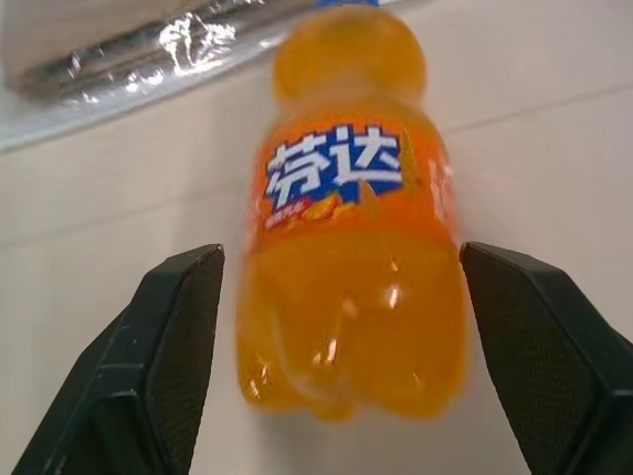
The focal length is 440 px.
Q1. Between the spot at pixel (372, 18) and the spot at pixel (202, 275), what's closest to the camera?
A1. spot at pixel (202, 275)

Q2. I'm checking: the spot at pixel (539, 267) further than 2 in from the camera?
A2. yes

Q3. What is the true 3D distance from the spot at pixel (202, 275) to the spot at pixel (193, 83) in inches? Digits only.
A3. 5.8

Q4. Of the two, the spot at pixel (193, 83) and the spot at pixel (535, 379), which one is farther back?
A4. spot at pixel (193, 83)

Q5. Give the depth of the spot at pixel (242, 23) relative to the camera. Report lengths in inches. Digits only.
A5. 8.0

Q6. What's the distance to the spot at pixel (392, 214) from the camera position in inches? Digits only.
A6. 3.8

